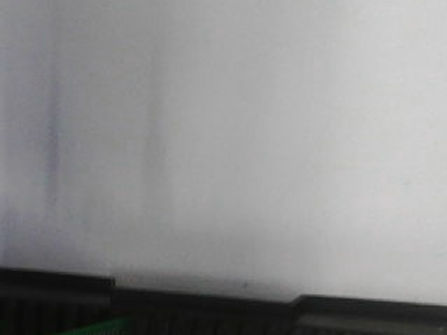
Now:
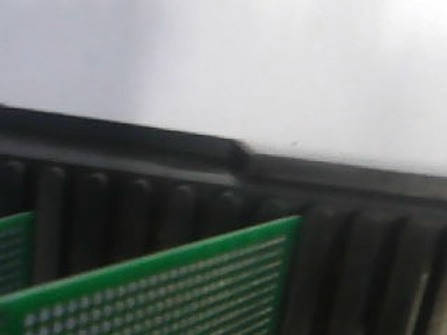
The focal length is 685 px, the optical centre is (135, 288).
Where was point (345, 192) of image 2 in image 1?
[155, 304]
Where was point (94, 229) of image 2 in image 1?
[32, 330]
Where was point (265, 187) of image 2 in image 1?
[113, 304]
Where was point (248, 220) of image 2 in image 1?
[105, 321]
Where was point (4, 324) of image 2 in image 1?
out of view
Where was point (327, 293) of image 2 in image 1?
out of view
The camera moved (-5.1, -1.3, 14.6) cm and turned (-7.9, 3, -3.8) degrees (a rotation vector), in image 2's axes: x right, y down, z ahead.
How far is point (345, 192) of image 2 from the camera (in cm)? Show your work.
Same point in image 1: (155, 304)
Lens distortion: small
Without the rotation = (155, 304) rotated by (7.9, -3, 3.8) degrees = (121, 209)
Shift in x = 121 − 345 = -224 px
Pixels from centre = 121 − 135 = -14 px
Depth = (focal length × move right − pixels from centre × move ahead) / shift = (685 × (-5.1) − (-14) × 14.6) / (-224) = (-3493.5 − (-204.4)) / (-224) = -3289.1 / (-224) = 14.7 cm
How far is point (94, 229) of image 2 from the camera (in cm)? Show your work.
Same point in image 1: (32, 330)
Lens distortion: small
Without the rotation = (32, 330) rotated by (7.9, -3, 3.8) degrees = (-5, 227)
Shift in x = -5 − 94 = -99 px
Pixels from centre = -5 − 135 = -140 px
Depth = (focal length × move right − pixels from centre × move ahead) / shift = (685 × (-5.1) − (-140) × 14.6) / (-99) = (-3493.5 − (-2044)) / (-99) = -1449.5 / (-99) = 14.6 cm
